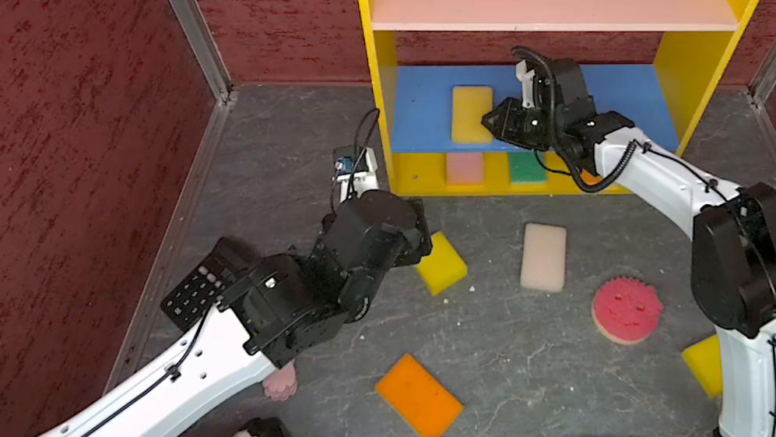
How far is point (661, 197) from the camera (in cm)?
62.6
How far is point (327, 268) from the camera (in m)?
0.515
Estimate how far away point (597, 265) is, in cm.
97.1
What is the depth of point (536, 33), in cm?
115.7
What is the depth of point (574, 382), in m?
0.846
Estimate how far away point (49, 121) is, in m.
0.756
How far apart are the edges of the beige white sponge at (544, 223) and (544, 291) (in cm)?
11.8
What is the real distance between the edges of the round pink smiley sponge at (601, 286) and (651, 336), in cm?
10.2
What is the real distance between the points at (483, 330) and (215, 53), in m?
0.801
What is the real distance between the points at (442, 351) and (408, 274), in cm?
14.2
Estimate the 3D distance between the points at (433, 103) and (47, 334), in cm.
64.8
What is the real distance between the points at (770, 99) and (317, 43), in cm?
100.3
